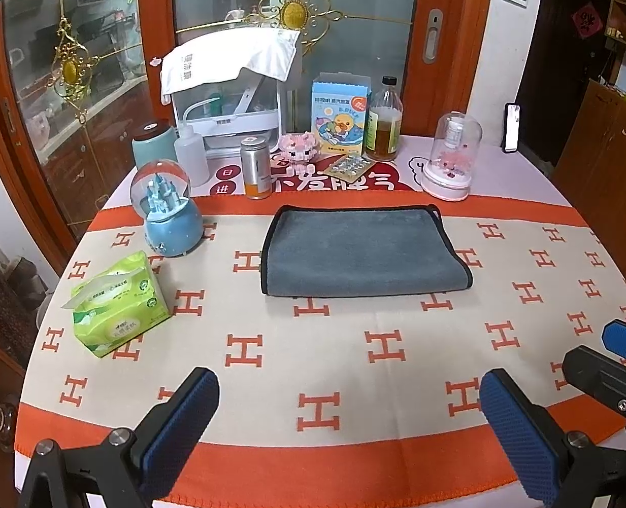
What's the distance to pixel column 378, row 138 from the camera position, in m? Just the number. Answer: 0.652
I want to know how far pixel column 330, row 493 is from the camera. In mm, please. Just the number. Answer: 245
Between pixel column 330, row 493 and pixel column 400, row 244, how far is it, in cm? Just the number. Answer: 36.6
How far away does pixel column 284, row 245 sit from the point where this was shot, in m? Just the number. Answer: 0.477
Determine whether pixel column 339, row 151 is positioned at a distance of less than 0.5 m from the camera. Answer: No.
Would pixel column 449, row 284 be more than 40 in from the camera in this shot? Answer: No.
